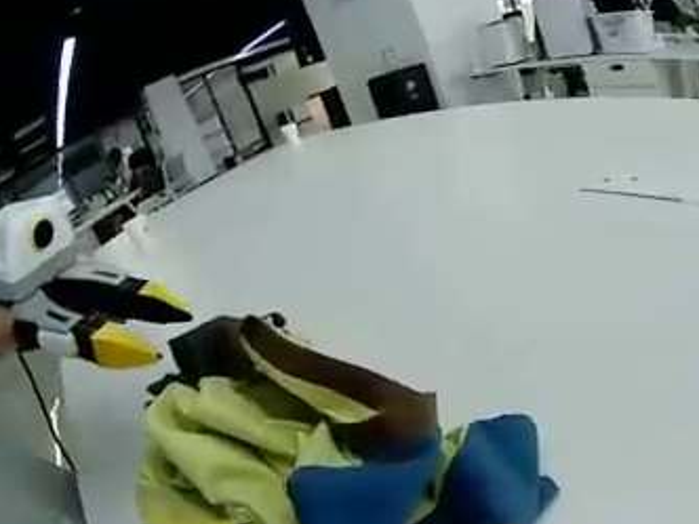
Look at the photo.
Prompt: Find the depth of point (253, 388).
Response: 0.271 meters.

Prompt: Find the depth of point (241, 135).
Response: 5.710 meters.

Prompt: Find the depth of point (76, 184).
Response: 5.160 meters.

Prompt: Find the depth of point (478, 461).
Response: 0.168 meters.

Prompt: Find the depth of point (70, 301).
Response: 0.308 meters.

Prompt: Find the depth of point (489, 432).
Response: 0.187 meters.

